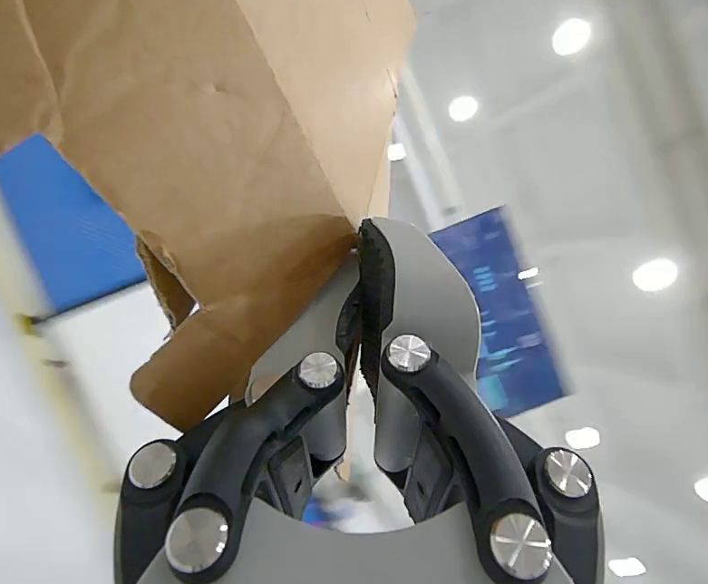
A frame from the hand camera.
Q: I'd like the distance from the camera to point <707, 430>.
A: 3.86 m
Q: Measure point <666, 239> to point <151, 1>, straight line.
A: 4.36 m
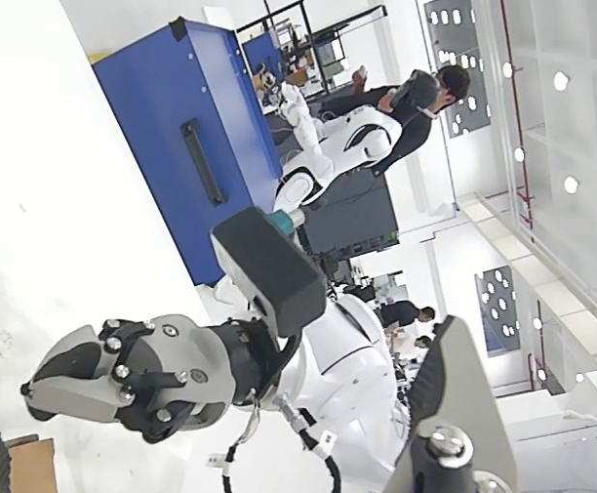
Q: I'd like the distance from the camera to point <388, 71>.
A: 7.06 m
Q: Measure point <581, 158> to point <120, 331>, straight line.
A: 7.34 m
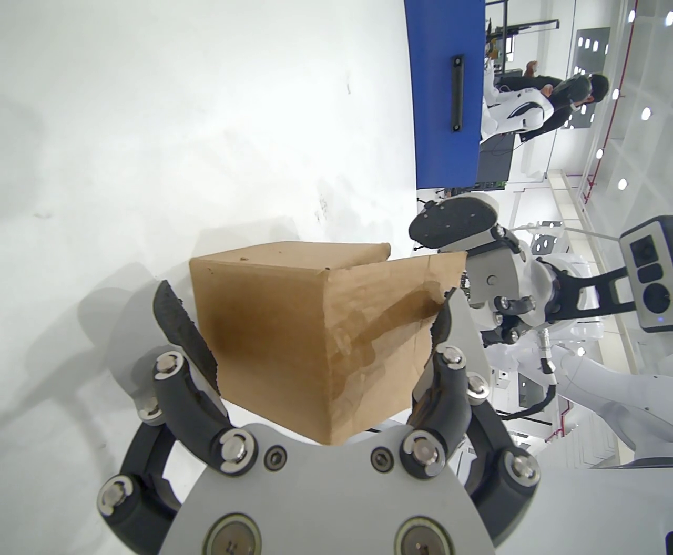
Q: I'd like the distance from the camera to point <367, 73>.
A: 0.28 m
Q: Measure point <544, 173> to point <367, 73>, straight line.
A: 7.73 m
